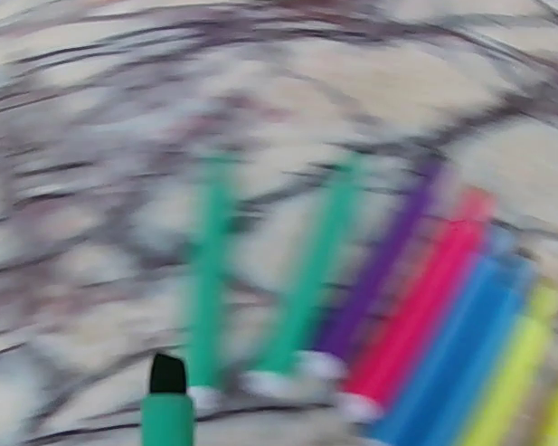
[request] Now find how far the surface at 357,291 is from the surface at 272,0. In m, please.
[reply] Somewhere around 0.198 metres.
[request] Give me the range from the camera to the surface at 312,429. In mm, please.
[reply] Roughly 222 millimetres from the viewpoint.
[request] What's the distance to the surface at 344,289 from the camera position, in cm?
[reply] Depth: 24.3 centimetres.
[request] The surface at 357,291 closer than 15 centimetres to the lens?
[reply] no
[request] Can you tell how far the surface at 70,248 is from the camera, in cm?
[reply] 26.3 centimetres, roughly.
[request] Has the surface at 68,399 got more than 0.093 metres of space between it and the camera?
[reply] yes
